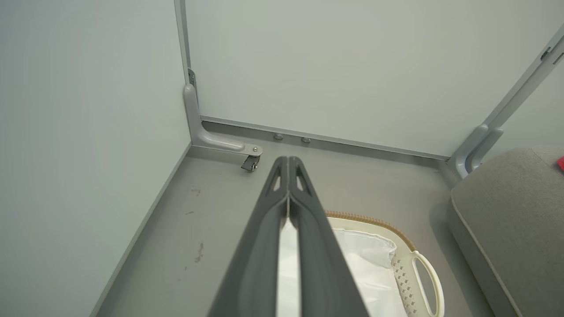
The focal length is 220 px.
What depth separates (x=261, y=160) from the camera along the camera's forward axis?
2.389ft

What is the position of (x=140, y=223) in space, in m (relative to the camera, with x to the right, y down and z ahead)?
(-0.283, 0.144, 0.417)

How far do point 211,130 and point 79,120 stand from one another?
1.816ft

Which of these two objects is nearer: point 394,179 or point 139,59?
point 139,59

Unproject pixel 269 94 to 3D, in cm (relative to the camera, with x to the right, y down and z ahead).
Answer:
(-3.9, -17.5, 65.7)

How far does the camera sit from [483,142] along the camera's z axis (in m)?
0.730

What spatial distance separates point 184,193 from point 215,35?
0.431 m

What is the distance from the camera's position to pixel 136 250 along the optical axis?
1.511 feet

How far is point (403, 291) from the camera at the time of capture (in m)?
0.403

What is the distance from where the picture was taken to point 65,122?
227 mm

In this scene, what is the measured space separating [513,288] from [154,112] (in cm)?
78.5

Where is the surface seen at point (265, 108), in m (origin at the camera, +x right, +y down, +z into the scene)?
(-0.055, -0.139, 0.689)

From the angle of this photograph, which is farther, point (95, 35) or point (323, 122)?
point (323, 122)

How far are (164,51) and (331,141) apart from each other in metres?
0.562

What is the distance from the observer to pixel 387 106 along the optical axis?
668mm

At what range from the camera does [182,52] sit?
472 mm

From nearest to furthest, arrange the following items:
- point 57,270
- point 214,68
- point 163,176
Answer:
1. point 57,270
2. point 163,176
3. point 214,68

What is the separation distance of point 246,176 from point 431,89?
2.017ft

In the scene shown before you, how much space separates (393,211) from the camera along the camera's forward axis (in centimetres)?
65.4

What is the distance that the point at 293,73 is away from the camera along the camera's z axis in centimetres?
61.1

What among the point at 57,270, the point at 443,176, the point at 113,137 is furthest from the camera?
the point at 443,176

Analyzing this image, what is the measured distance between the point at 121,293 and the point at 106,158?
0.296 metres

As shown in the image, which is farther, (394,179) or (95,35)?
(394,179)
